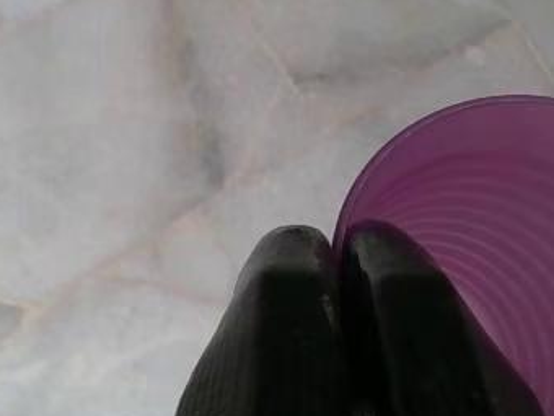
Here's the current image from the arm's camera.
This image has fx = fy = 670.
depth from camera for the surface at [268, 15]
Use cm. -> 76.3 cm
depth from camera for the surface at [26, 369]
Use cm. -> 68.9 cm
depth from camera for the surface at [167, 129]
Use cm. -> 73.5 cm
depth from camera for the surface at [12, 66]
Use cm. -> 75.0 cm
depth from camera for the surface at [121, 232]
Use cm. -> 71.4 cm
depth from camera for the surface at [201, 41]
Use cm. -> 75.6 cm
